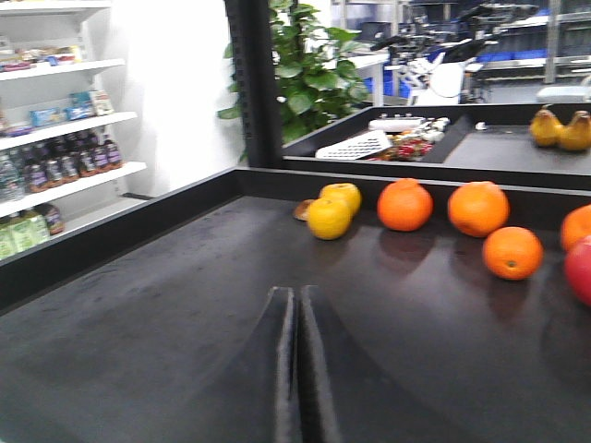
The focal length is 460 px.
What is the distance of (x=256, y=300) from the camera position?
646 millimetres

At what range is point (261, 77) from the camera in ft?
3.479

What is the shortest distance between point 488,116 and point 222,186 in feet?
3.294

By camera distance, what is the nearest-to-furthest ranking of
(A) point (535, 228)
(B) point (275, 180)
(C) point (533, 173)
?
(A) point (535, 228)
(C) point (533, 173)
(B) point (275, 180)

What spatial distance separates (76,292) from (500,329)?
2.107 feet

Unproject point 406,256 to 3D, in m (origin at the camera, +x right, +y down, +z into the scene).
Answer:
(0.190, 0.081, 0.766)

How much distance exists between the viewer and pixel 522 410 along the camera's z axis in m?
0.444

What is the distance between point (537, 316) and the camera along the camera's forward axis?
22.72 inches

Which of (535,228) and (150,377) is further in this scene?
(535,228)

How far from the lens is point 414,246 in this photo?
0.793m

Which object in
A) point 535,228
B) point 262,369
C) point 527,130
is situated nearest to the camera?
point 262,369

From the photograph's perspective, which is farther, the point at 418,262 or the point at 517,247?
the point at 418,262

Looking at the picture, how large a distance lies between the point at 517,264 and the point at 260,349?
0.631 meters

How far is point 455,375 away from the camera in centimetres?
49.7

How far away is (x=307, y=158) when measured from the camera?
3.631ft

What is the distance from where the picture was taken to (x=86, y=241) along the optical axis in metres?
0.828

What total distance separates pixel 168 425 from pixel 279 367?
22mm

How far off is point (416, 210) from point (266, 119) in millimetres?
448

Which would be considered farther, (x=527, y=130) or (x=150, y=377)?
(x=527, y=130)

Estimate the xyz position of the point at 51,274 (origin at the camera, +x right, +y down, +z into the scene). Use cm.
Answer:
(-41.4, 11.4, 79.0)

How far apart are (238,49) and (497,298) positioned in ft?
2.446

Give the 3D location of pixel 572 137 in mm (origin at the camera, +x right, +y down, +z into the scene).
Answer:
(711, -182, 1176)

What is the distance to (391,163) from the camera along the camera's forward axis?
3.443 ft
